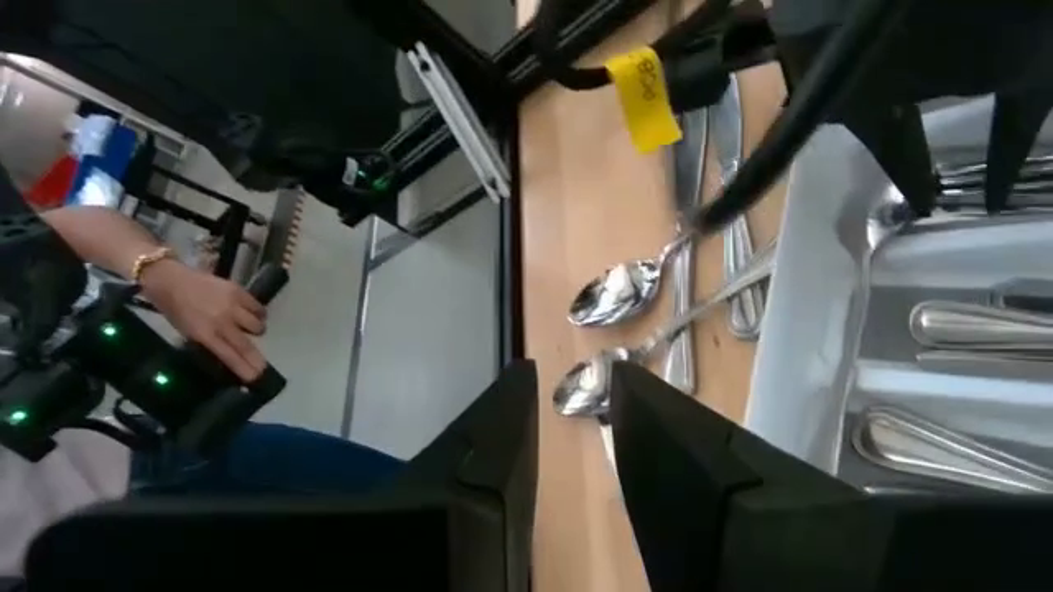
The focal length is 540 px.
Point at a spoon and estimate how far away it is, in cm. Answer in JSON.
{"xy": [612, 298], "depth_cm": 33.1}
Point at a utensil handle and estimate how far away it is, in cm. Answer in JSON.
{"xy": [951, 326], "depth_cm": 21.7}
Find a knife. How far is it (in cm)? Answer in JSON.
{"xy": [729, 129], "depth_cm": 33.3}
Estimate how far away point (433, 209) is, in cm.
227.3
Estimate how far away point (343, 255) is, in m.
2.845
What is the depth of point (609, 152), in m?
0.410
